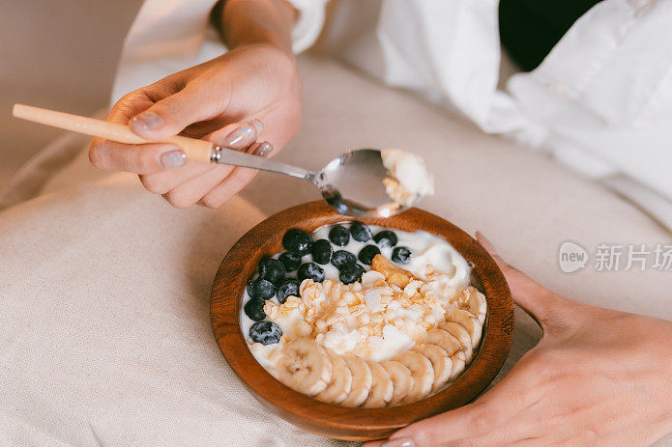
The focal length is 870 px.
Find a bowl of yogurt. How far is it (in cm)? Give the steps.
Position in the image: (362, 318)
Endpoints: (211, 309), (512, 326)
Size in the image = sqrt((512 - 211)**2 + (326 - 309)**2) = 301 px
Real size ~ 14.1 cm
Distance = focal length * real size / size in the image = 870 * 14.1 / 301 = 40.8 cm
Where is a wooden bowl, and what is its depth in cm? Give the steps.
Position in the image: (355, 415)
Endpoints: (210, 311), (509, 343)
Size in the image = sqrt((509 - 210)**2 + (343 - 311)**2) = 301 px
Real size ~ 13.5 cm
Distance = focal length * real size / size in the image = 870 * 13.5 / 301 = 39.0 cm
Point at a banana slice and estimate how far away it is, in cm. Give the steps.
Position in the image: (305, 366)
Endpoints: (286, 344), (323, 389)
Size in the image = sqrt((323 - 286)**2 + (389 - 344)**2) = 58 px
Real size ~ 2.6 cm
Distance = focal length * real size / size in the image = 870 * 2.6 / 58 = 39.0 cm
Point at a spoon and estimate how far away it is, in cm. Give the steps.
Position in the image: (333, 179)
Endpoints: (14, 109), (417, 199)
Size in the image = sqrt((417 - 14)**2 + (199 - 109)**2) = 413 px
Real size ~ 20.8 cm
Distance = focal length * real size / size in the image = 870 * 20.8 / 413 = 43.8 cm
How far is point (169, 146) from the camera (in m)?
0.38
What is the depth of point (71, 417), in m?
0.39
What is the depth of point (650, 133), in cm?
50.4
